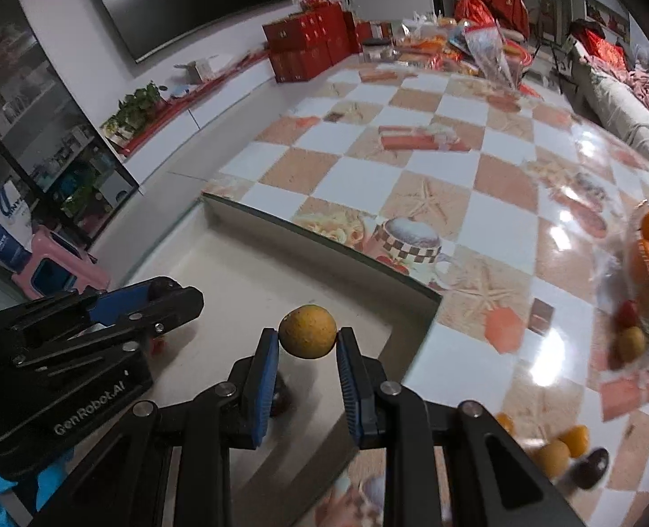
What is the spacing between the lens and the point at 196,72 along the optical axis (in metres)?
1.42

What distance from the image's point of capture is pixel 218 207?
8.70 inches

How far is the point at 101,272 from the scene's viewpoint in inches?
40.29

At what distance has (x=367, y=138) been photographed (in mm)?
274

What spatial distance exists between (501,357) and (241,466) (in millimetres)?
168

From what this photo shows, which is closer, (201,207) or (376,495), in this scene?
(376,495)

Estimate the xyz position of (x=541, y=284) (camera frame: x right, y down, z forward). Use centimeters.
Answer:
(15.7, 1.4, 15.2)

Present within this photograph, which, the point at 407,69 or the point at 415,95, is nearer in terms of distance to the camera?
the point at 415,95

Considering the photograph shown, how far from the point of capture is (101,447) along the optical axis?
0.134 feet

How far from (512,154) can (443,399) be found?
24.9 cm

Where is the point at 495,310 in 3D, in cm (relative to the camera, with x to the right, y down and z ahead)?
(11.1, 3.0, 15.2)

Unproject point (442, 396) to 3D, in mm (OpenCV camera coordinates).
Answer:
(68, 74, 133)

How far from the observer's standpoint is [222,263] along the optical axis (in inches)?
8.40

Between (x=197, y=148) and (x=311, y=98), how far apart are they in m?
1.49

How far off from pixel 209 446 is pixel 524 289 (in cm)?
19.7

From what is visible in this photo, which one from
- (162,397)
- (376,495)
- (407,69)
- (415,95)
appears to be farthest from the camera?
(407,69)

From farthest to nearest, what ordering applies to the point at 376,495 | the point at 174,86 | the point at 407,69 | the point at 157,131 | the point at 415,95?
1. the point at 174,86
2. the point at 157,131
3. the point at 407,69
4. the point at 415,95
5. the point at 376,495

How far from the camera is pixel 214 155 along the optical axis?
4.643 feet

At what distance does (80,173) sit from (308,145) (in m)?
1.56

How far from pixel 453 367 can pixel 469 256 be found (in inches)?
3.12

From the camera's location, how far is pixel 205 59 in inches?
55.94

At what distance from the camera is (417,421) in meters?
0.06
